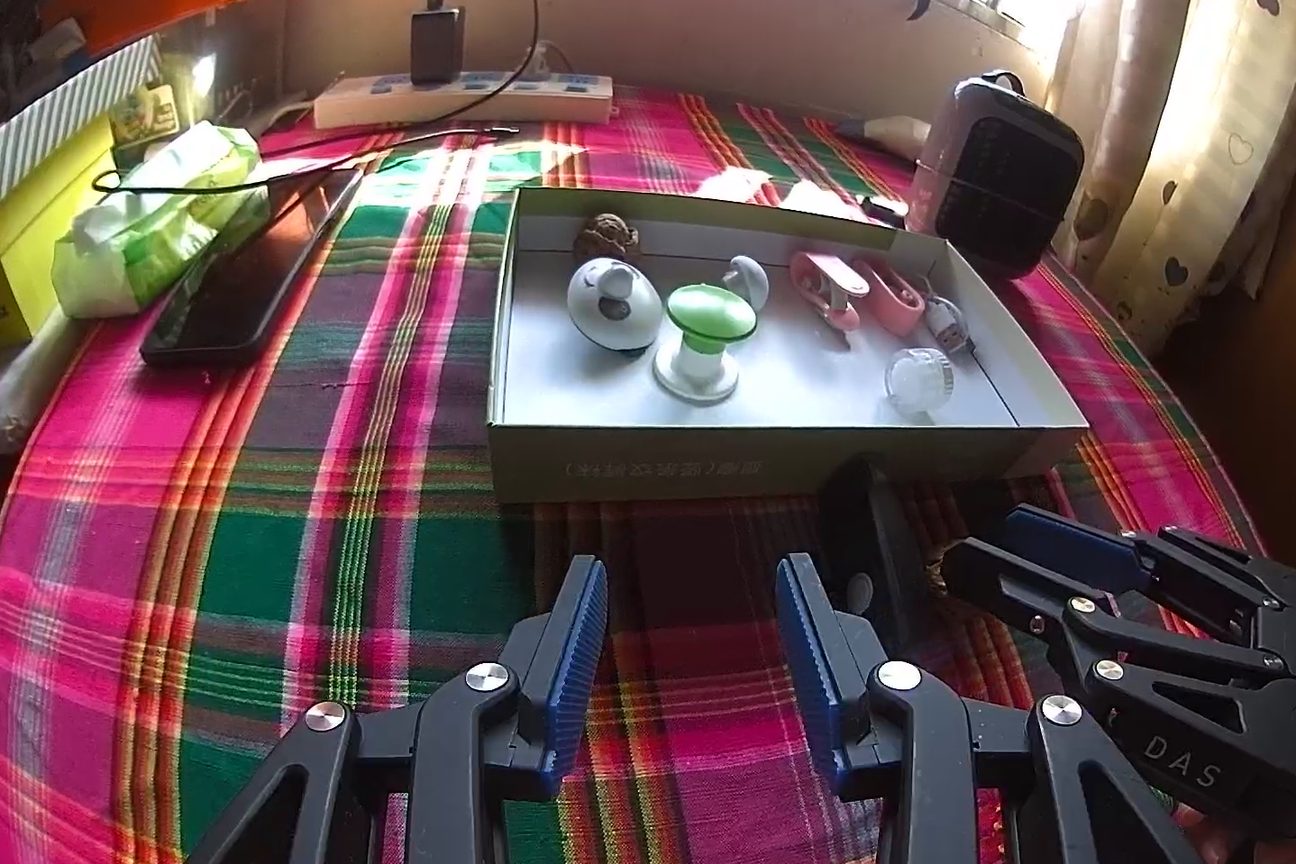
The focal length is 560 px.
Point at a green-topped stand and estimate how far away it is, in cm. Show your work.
Pixel: (713, 318)
Opposite edges: (693, 401), (716, 285)
Span in pixels = sqrt((716 - 693)**2 + (401 - 285)**2) = 118 px
Actual span ~ 4.4 cm
Depth = focal length * actual span / span in pixels = 560 * 4.4 / 118 = 20.9 cm
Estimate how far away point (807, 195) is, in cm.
36.5
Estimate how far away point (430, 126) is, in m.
0.350
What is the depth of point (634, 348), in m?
0.211
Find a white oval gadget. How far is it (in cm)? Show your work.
Pixel: (612, 302)
Opposite edges: (567, 288), (661, 322)
Span in pixels = sqrt((661 - 567)**2 + (322 - 288)**2) = 100 px
Actual span ~ 3.9 cm
Depth = focal length * actual span / span in pixels = 560 * 3.9 / 100 = 21.8 cm
